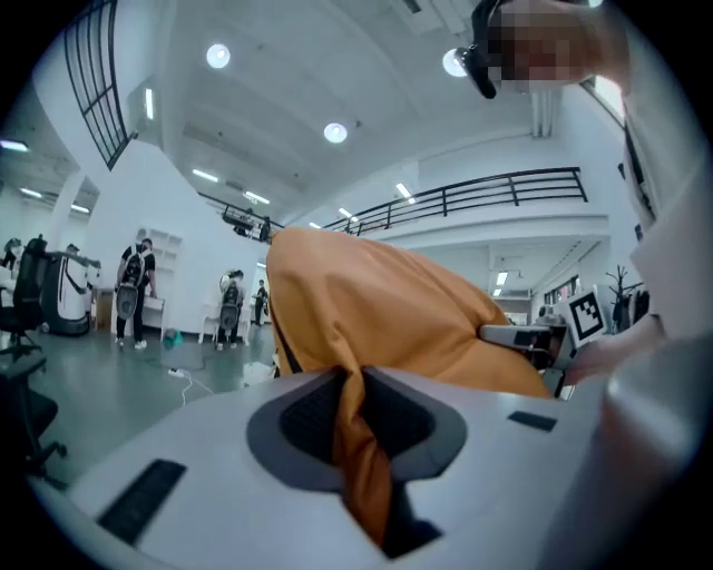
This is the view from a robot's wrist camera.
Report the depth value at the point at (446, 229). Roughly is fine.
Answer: 262 cm
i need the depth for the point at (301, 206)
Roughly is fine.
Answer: 665 cm
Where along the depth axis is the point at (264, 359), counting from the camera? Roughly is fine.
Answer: 260 cm
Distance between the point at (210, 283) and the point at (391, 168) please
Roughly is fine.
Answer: 517 cm
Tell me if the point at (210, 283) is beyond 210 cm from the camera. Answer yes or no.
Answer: yes
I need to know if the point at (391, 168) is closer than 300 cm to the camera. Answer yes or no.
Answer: no
